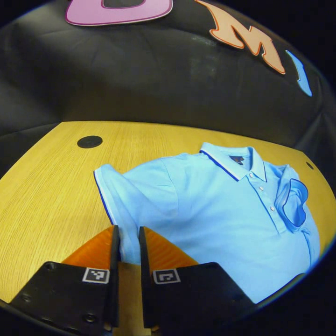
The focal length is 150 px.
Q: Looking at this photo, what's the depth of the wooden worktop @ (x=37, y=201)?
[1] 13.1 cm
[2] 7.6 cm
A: 1
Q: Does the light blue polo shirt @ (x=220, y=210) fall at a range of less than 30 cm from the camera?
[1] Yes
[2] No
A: 1
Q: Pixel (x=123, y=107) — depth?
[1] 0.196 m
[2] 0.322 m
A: 2
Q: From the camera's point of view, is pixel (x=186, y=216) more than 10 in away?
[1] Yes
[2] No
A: 2
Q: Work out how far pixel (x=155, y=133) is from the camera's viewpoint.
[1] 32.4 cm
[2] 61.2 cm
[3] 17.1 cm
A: 1
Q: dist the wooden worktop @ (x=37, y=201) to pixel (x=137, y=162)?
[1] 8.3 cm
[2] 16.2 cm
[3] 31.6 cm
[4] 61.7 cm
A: 2
